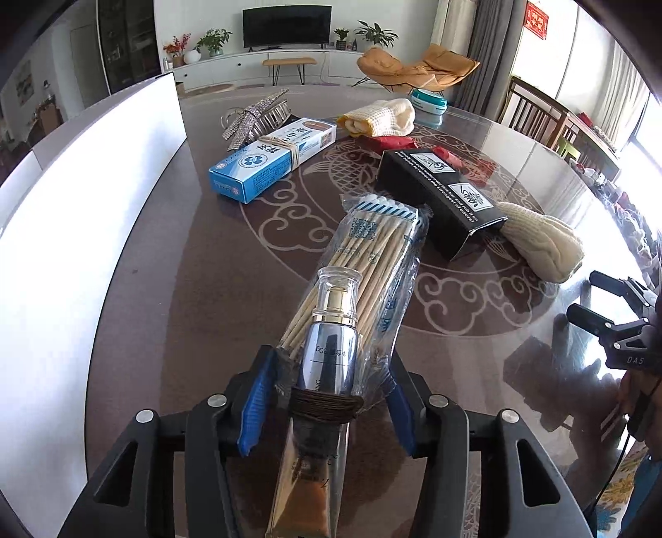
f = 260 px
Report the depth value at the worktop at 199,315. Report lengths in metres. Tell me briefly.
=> The depth of the worktop at 199,315 is 0.139 metres.
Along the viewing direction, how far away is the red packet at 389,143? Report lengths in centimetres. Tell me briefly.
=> The red packet at 389,143 sits 21.3 centimetres from the camera.
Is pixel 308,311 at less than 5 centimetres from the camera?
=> no
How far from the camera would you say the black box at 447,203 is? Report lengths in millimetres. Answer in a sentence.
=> The z-distance from the camera to the black box at 447,203 is 155 millimetres.
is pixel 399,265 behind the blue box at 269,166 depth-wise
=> no
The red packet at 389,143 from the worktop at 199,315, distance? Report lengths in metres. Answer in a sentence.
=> Measured in 3D, the distance from the red packet at 389,143 to the worktop at 199,315 is 0.221 metres.
